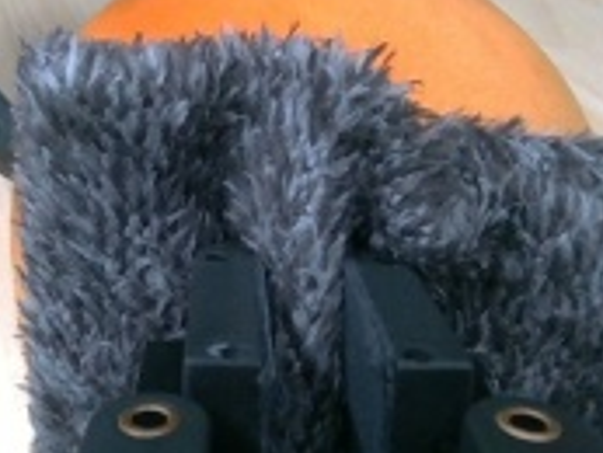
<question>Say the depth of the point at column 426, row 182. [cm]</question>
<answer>9.0cm.</answer>
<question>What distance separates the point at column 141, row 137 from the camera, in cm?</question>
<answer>8.5cm.</answer>
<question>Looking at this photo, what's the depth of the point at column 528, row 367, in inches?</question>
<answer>3.7in.</answer>
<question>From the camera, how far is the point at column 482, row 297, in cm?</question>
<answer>9.4cm.</answer>
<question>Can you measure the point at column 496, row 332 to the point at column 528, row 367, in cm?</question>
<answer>0.6cm.</answer>
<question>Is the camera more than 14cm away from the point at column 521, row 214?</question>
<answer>No.</answer>
